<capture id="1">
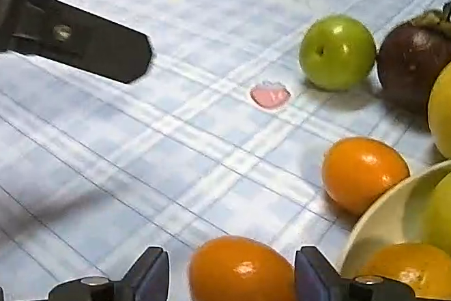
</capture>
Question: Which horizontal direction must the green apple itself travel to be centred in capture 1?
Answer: left

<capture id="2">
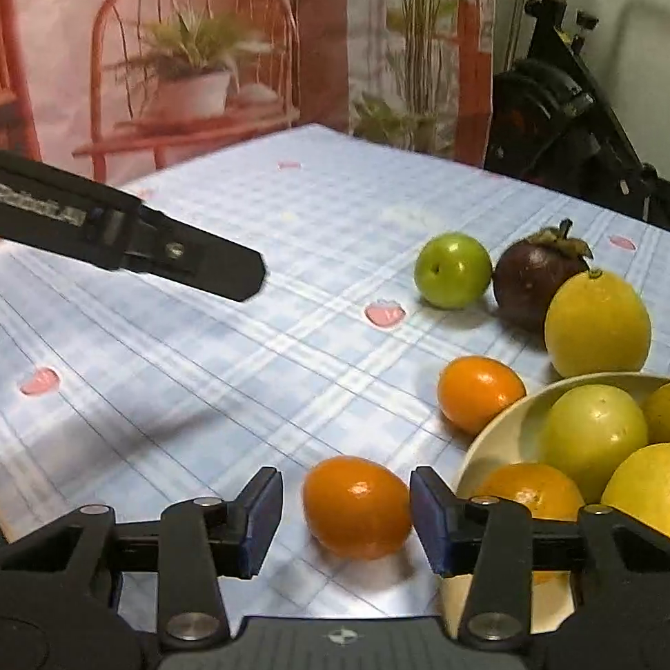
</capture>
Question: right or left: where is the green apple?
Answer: right

